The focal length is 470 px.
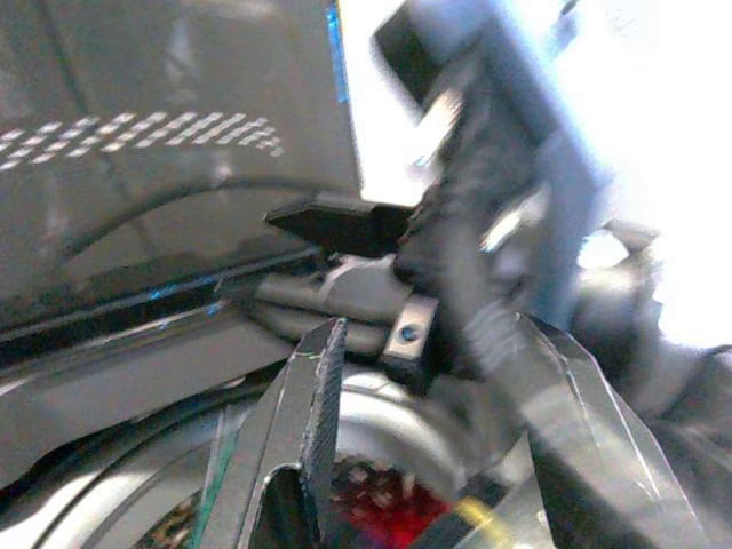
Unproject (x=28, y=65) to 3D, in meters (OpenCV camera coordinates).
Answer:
(-0.231, -0.139, 0.312)

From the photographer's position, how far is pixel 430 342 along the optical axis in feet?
0.37

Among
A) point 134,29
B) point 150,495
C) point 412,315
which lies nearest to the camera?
point 412,315

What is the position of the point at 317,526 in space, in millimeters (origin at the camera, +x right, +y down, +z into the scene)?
(-8, 40, 73)

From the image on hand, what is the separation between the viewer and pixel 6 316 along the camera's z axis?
35.4 cm

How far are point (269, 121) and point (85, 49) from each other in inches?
5.55

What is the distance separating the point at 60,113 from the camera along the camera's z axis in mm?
327

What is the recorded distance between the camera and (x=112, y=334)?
36.4cm

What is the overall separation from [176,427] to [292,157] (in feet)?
0.88

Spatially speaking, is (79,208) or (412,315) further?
(79,208)

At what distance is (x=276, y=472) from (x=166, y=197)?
1.192 ft

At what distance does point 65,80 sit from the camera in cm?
32.4

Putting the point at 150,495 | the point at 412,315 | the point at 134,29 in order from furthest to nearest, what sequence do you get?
the point at 150,495
the point at 134,29
the point at 412,315

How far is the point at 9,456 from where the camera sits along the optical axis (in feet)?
1.09

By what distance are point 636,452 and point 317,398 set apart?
49 mm

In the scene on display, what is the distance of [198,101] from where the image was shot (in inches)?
14.67

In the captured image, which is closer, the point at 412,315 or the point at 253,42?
the point at 412,315

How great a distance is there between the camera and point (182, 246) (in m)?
0.40

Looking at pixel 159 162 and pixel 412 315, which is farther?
pixel 159 162

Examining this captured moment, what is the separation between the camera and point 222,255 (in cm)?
42.3

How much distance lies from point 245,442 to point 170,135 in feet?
1.17

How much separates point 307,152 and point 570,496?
40.0 centimetres

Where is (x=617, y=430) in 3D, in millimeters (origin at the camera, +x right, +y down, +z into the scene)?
(36, 23, 67)
